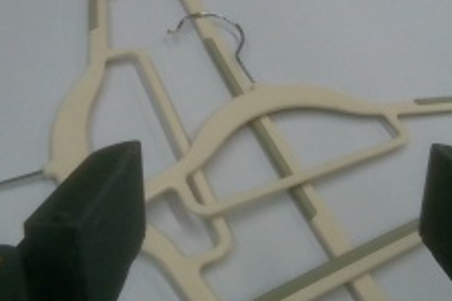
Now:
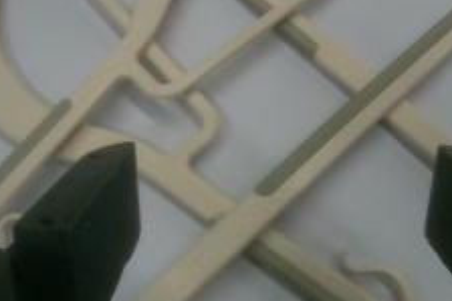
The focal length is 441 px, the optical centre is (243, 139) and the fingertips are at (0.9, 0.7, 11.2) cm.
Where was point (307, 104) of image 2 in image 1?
[297, 254]
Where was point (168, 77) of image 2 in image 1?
[204, 200]
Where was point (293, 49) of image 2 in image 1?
[298, 209]
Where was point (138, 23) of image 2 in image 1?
[194, 152]
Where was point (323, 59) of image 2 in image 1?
[318, 224]
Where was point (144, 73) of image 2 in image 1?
[188, 191]
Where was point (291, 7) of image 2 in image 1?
[306, 178]
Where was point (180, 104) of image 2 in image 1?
[206, 223]
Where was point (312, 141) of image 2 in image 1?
[294, 283]
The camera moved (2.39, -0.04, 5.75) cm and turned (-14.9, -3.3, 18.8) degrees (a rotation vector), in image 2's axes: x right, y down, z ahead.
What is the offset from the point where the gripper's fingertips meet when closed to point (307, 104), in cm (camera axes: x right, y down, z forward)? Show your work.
Match in image 1: (297, 254)
Lens distortion: small
Corrected for the turn = (297, 254) rotated by (14.9, 3.3, -18.8) degrees = (336, 112)
Parallax in x = 336 - 307 = 29 px
Pixels from centre = 336 - 243 = 93 px
Depth = (focal length * move right - pixels from centre * move ahead) / parallax = (441 * 2.39 - 93 * 5.75) / 29 = (1053.99 - 534.75) / 29 = 519.24 / 29 = 17.9 cm
Right of the camera = (x - centre x) * depth / focal length = (307 - 243) * 17.9 / 441 = 2.6 cm
Down from the camera = (y - centre y) * depth / focal length = (104 - 139) * 17.9 / 441 = -1.4 cm
From the fingertips = (right, down, depth) - fingertips = (2.6, -1.4, 17.9) - (0.9, 0.7, 11.2) = (1.7, -2.1, 6.7) cm
Between the fingers? no
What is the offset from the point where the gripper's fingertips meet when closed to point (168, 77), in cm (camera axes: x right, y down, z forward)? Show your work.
Match in image 1: (204, 200)
Lens distortion: small
Corrected for the turn = (204, 200) rotated by (14.9, 3.3, -18.8) degrees = (232, 92)
Parallax in x = 232 - 168 = 64 px
Pixels from centre = 232 - 243 = -11 px
Depth = (focal length * move right - pixels from centre * move ahead) / parallax = (441 * 2.39 - (-11) * 5.75) / 64 = (1053.99 - (-63.25)) / 64 = 1117.24 / 64 = 17.5 cm
Right of the camera = (x - centre x) * depth / focal length = (168 - 243) * 17.5 / 441 = -3.0 cm
Down from the camera = (y - centre y) * depth / focal length = (77 - 139) * 17.5 / 441 = -2.5 cm
From the fingertips = (right, down, depth) - fingertips = (-3.0, -2.5, 17.5) - (0.9, 0.7, 11.2) = (-3.9, -3.2, 6.3) cm
Between the fingers? no
